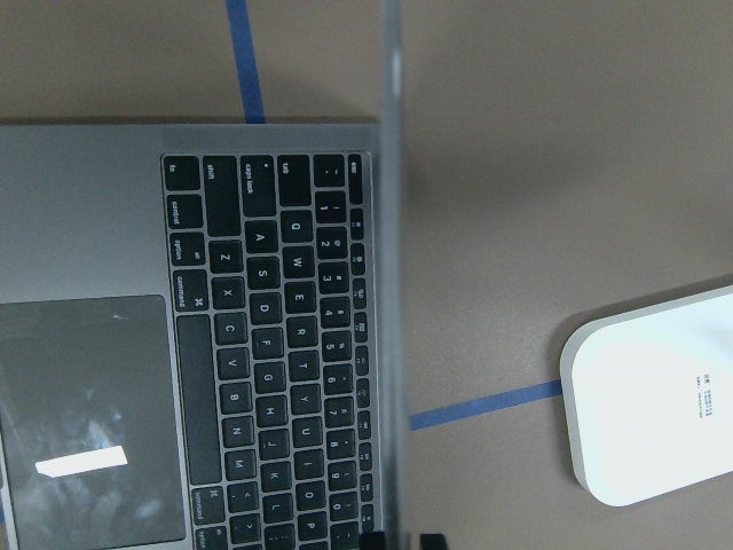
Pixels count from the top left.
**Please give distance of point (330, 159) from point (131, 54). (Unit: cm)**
Roughly 11.1 centimetres.

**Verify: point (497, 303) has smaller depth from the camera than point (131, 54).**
No.

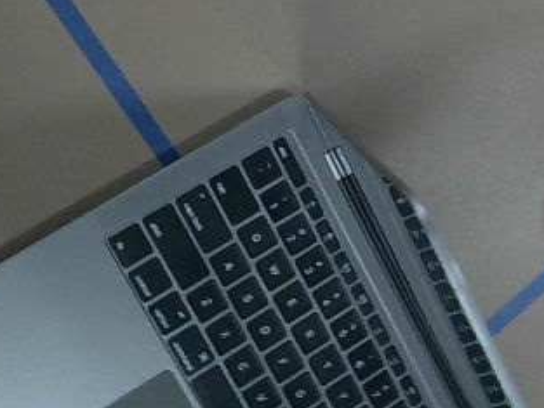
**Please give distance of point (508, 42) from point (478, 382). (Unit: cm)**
Roughly 18.4 centimetres.

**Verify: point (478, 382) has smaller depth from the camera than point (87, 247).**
No.

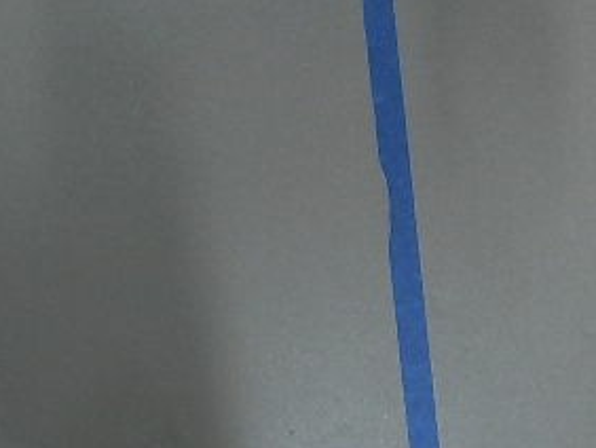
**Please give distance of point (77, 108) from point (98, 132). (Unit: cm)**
Roughly 1.0 centimetres.

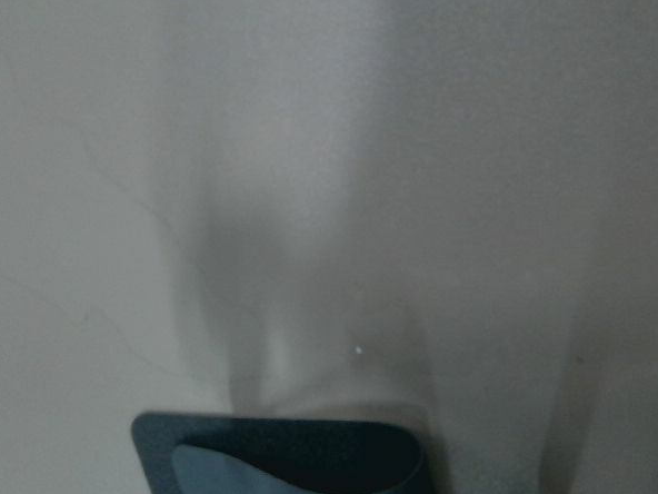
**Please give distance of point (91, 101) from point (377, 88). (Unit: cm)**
Roughly 7.9 centimetres.

